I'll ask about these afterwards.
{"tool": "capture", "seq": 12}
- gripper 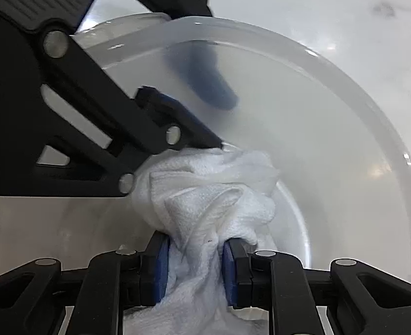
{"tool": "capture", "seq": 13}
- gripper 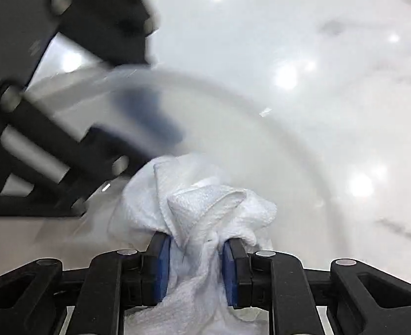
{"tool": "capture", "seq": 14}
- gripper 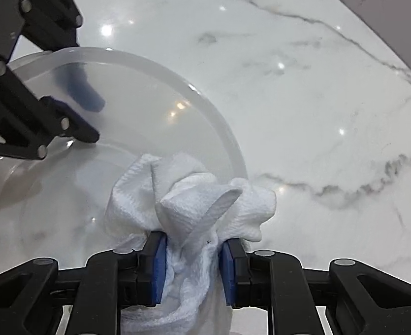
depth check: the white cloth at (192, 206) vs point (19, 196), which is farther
point (19, 196)
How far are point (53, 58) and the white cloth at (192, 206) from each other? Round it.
0.14 m
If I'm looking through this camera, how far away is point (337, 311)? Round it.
0.08 m
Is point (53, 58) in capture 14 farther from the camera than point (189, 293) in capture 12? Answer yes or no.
yes
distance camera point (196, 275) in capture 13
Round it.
0.12 m
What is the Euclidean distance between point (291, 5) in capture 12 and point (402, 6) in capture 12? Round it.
0.10 m
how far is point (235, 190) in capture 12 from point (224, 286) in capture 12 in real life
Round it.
0.04 m
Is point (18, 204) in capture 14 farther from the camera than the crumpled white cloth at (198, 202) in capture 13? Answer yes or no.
yes
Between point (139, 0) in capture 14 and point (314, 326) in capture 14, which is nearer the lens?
point (314, 326) in capture 14
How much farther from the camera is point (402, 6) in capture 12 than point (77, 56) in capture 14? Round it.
0.05 m
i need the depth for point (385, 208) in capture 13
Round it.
0.22 m
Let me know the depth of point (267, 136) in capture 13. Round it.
0.23 m
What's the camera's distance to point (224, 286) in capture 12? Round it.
0.12 m
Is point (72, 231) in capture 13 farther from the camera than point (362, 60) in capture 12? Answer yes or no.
no
